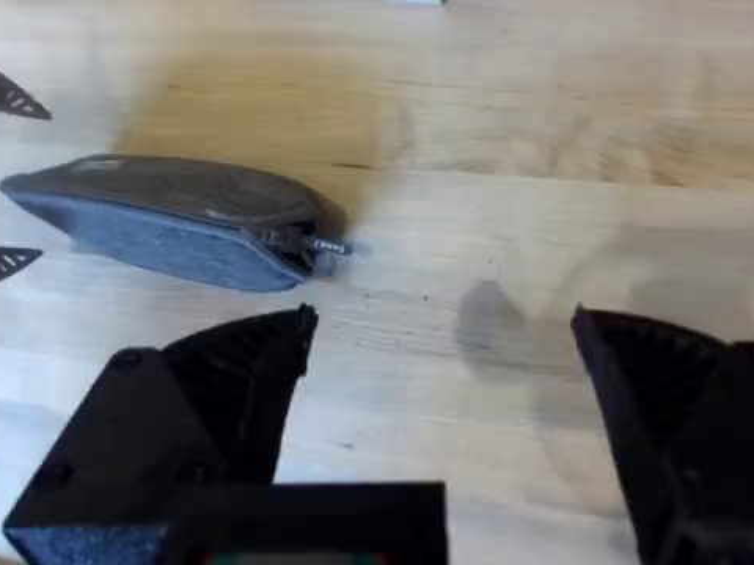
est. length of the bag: 243 mm
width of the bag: 87 mm
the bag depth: 376 mm
